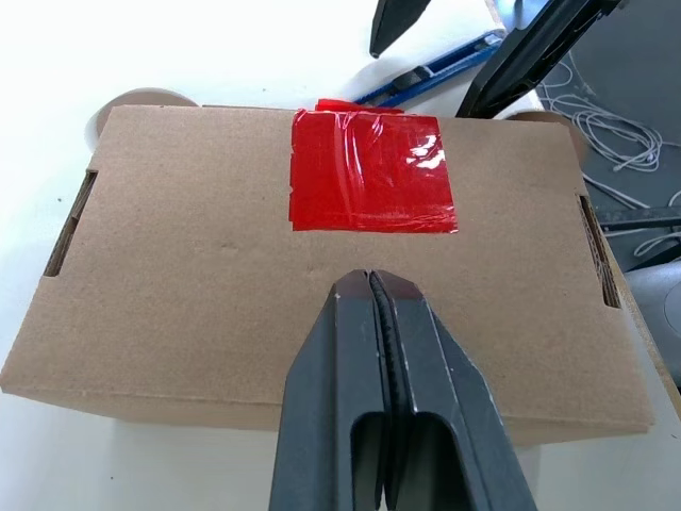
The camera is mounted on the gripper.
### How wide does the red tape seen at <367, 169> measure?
About 47 mm, judging by the image.

